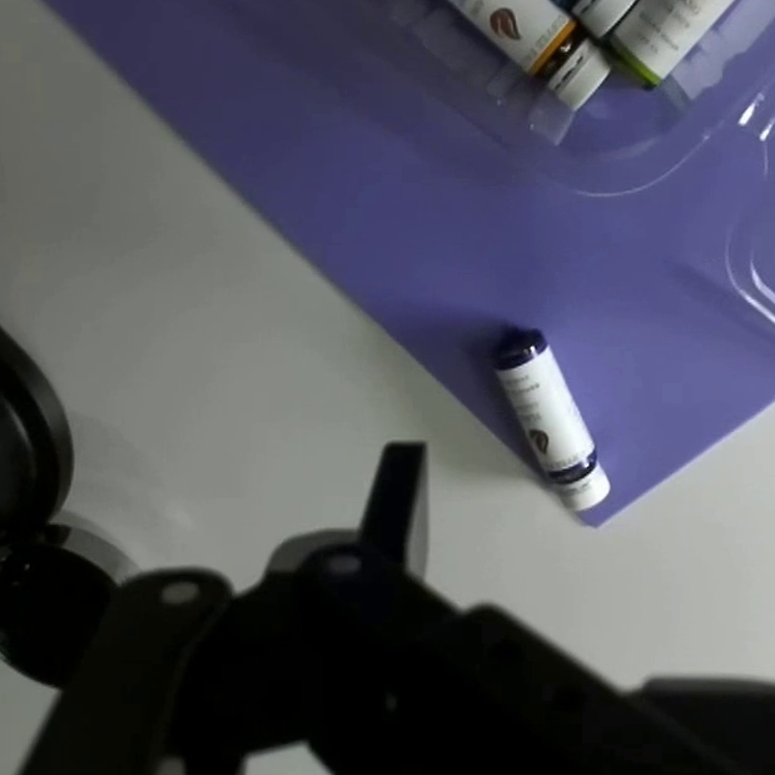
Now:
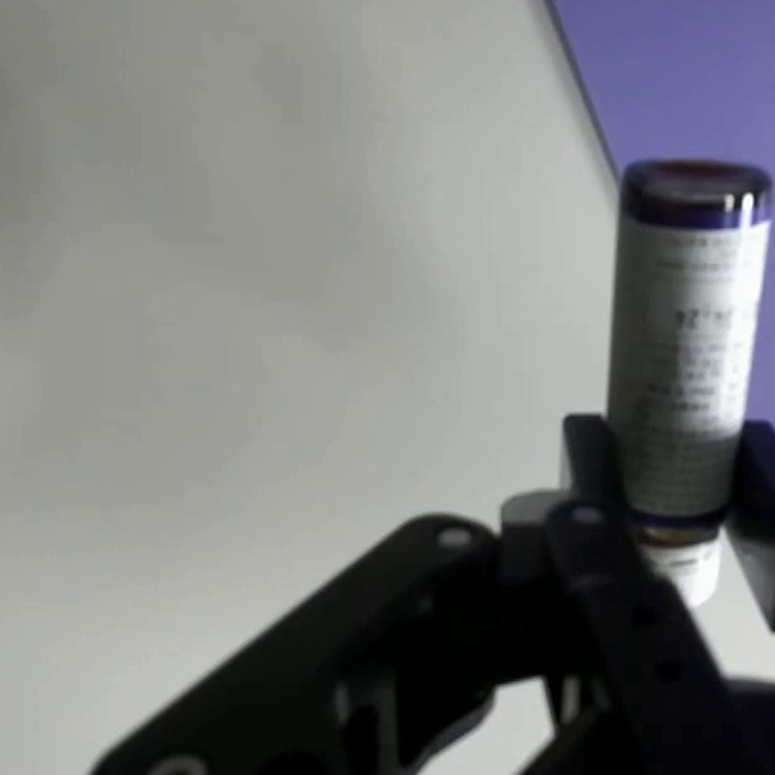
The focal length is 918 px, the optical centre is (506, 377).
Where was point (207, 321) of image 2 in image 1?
[260, 523]
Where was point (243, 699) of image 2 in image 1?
on the gripper
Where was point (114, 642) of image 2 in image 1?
hidden
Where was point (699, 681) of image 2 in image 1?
on the gripper
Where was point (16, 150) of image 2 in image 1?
[132, 465]
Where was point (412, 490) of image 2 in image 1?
hidden
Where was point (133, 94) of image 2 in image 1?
[178, 420]
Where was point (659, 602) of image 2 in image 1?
on the gripper
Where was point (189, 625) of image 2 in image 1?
hidden
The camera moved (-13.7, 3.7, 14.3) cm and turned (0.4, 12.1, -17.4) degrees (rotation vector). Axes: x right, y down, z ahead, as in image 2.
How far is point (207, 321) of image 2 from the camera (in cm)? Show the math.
Match in image 1: (260, 523)
Lens distortion: small
With the camera's turn undone = (260, 523) rotated by (-0.4, -12.1, 17.4) degrees = (1, 424)
Disparity in x = 1 - 207 = -206 px
Pixels from centre = 1 - 506 = -505 px
Depth = (focal length · move right - pixels from centre · move ahead) / disparity = (918 · (-13.7) - (-505) · 14.3) / (-206) = (-12576.6 - (-7221.5)) / (-206) = -5355.1 / (-206) = 26.0 cm
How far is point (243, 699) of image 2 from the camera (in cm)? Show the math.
Match in image 1: it moves with the camera, so can't triangulate
Estimated depth ≈ 9.1 cm
